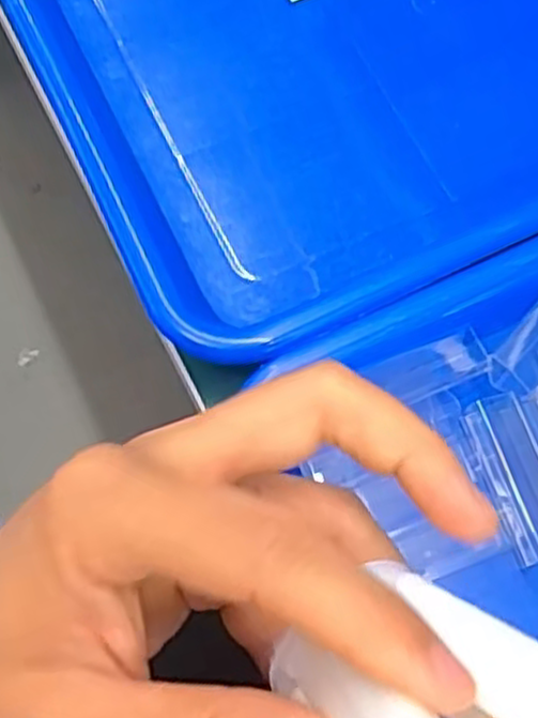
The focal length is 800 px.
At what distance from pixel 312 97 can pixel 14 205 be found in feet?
3.13

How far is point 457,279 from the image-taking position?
0.26 metres

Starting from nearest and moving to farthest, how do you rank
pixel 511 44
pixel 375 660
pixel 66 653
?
1. pixel 375 660
2. pixel 66 653
3. pixel 511 44

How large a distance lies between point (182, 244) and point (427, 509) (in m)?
0.16

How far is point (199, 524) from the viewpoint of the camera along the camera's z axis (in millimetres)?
150

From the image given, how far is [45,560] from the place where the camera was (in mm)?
162

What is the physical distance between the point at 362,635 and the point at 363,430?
0.152 feet

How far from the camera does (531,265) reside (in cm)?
26.5

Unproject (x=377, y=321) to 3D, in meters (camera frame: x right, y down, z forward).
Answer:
(0.036, -0.013, 0.259)

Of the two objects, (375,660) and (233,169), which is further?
(233,169)

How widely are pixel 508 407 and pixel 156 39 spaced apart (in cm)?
20.3

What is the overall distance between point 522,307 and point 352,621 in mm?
154

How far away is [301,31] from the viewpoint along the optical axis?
33.3 cm

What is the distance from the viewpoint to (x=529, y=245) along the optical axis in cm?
26.8

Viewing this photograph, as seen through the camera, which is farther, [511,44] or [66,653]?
[511,44]

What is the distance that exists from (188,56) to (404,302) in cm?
14.3

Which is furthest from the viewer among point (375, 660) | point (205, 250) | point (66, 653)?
point (205, 250)

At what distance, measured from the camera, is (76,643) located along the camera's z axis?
167mm

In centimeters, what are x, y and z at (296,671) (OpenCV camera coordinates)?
(0.6, 6.3, 16.7)

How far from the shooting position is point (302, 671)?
0.17 m

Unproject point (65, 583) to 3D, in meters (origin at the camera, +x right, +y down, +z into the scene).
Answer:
(-0.038, 0.043, 0.162)

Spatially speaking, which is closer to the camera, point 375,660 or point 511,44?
point 375,660

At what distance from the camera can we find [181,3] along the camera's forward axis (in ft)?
1.08
